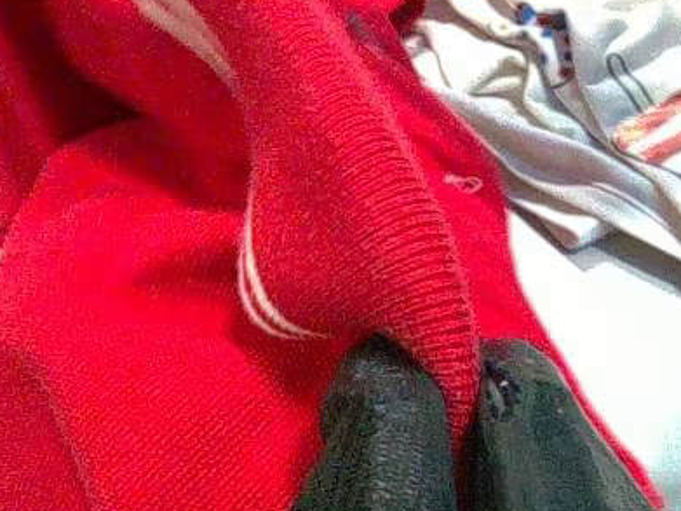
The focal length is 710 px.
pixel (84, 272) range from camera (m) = 0.148
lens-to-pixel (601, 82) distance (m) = 0.264
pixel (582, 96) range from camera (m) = 0.270
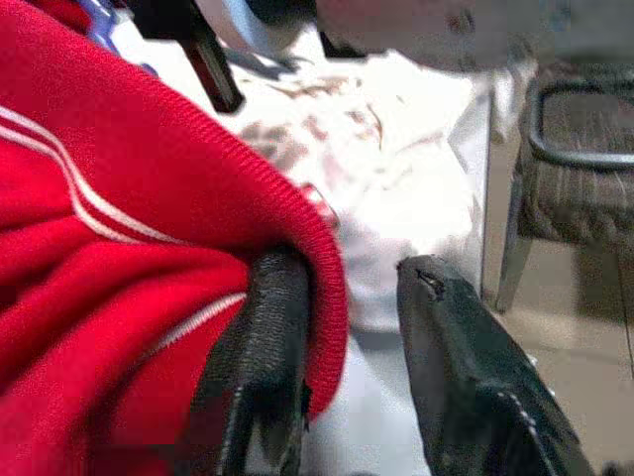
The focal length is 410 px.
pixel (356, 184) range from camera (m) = 0.261
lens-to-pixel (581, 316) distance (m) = 0.885
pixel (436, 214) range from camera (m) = 0.249
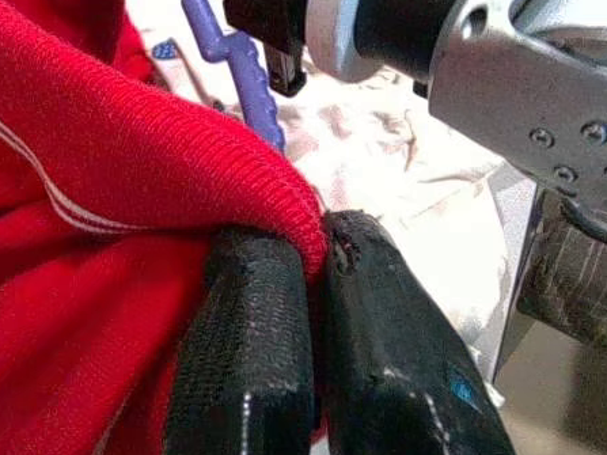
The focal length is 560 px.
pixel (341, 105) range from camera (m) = 0.338
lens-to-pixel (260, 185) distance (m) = 0.078
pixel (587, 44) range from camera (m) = 0.106
